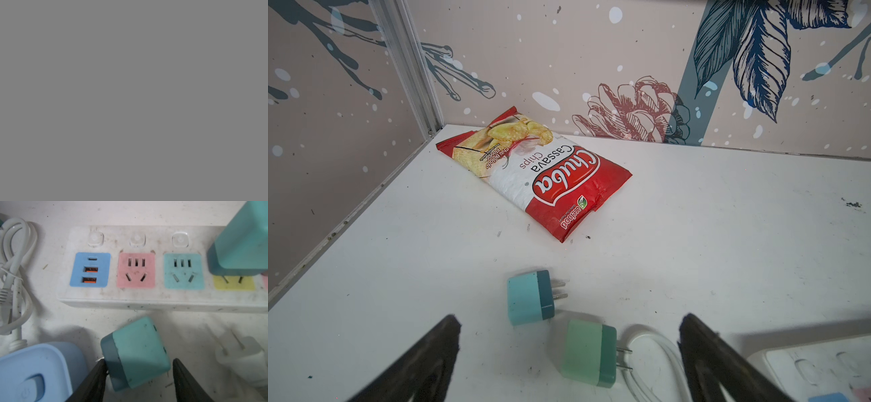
### Is the gripper's aim off the strip at x=136, y=303 by no more than 0.02 metres?
no

### Say the depth of the strip at x=136, y=303. A rough figure will do.
0.10 metres.

